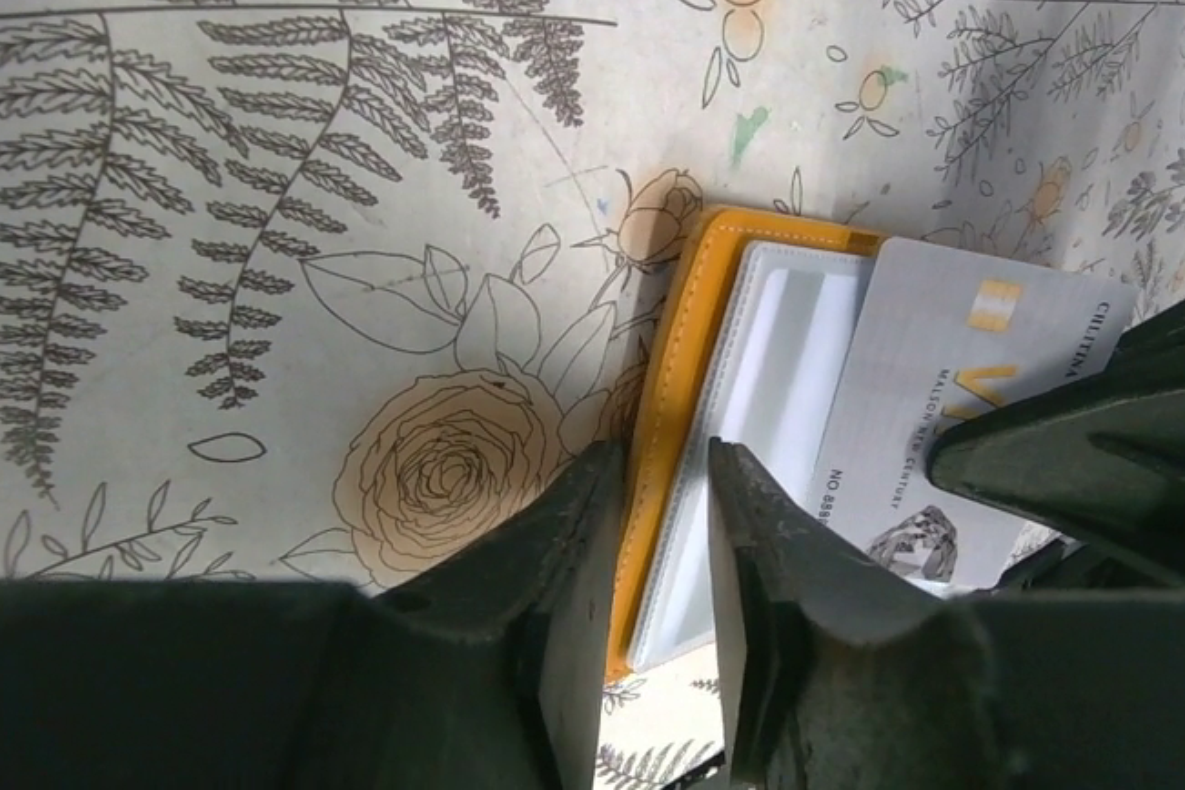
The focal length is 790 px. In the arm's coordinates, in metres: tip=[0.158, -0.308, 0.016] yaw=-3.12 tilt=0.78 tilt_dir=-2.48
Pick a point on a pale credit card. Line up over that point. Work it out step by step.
Pale credit card: pixel (965, 406)
Spot straight below the gripper: (657, 454)
Offset right in the image ≈ 0.069 m
Offset up in the image ≈ -0.002 m
Image right, in the arm's axes = (cos(yaw), sin(yaw)) = (cos(-3.12), sin(-3.12)) = (-1.000, -0.022)
Image up, in the arm's axes = (-sin(yaw), cos(yaw)) = (0.022, -1.000)
Move = offset right × image right + offset up × image up = 0.069 × (-1.000, -0.022) + (-0.002) × (0.022, -1.000) = (-0.069, 0.000) m
Goal = tip + move = (0.158, -0.308) + (-0.069, 0.000) = (0.089, -0.308) m
Distance to move = √((-0.069)² + 0.000²) = 0.069 m
Lined up to begin with (within 0.02 m)? 0.069 ≥ 0.02, so no
